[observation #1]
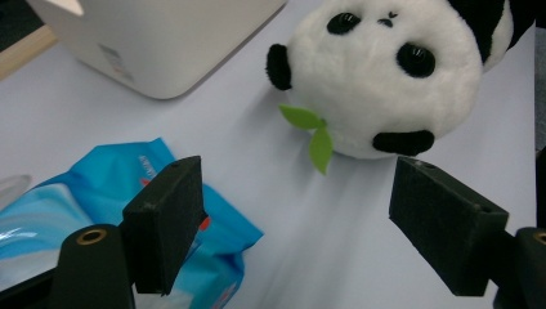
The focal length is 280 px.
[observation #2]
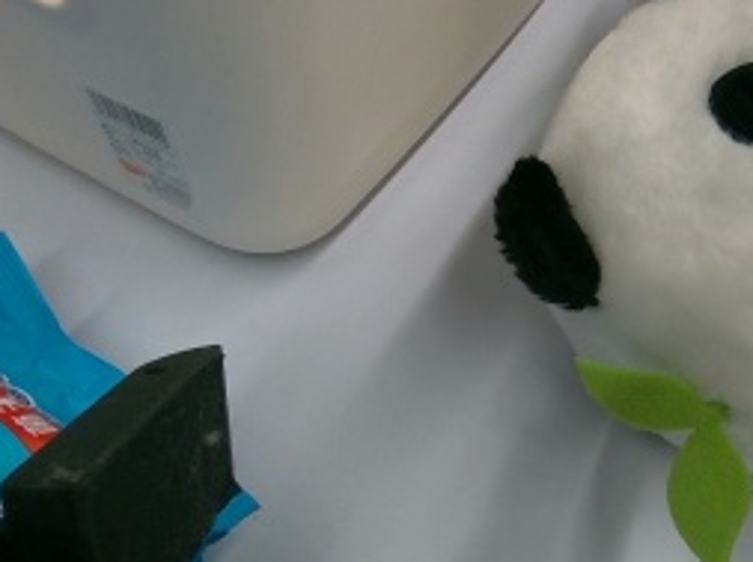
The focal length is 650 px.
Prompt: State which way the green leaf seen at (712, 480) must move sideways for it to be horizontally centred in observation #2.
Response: Left

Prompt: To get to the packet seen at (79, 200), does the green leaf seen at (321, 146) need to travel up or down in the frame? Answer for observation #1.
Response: Down

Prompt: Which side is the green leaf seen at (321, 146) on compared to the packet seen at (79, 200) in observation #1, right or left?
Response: Right

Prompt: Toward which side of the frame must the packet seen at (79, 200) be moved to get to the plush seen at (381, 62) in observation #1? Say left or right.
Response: Right

